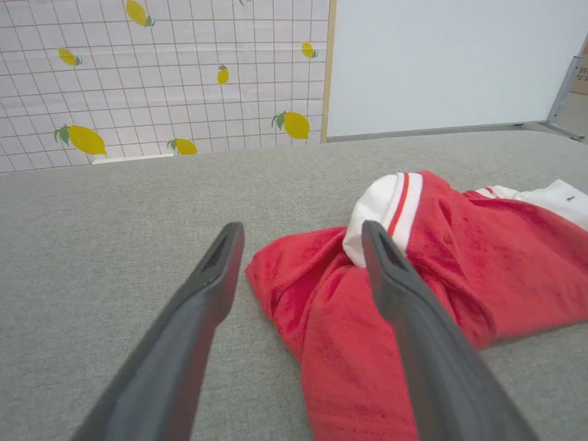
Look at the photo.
(1) Checking: how far is point (114,166) from my camera right now? I need it in m.
Solution: 0.359
(2) Estimate the distance between the camera and point (7,369). I need it in m.
Solution: 0.159
(3) I want the one farther from the camera, point (143,204) or point (579,275).
Solution: point (143,204)
(4) Length of the straight line joining point (379,266) and point (579,275)? I need it in m.
Solution: 0.205
